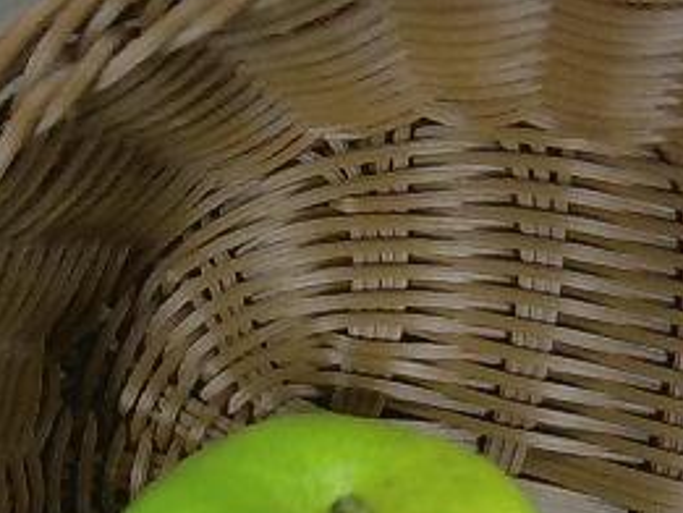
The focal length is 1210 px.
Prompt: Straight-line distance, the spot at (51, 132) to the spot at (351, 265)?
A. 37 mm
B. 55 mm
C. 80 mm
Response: C.

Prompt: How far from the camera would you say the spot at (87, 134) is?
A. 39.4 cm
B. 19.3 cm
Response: B.

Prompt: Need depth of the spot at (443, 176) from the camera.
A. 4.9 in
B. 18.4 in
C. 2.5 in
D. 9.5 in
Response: D.

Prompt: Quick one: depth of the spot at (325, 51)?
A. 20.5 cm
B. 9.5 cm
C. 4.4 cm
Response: A.

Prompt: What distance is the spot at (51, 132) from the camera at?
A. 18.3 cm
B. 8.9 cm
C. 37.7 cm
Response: A.

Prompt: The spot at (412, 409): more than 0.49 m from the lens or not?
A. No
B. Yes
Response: A.

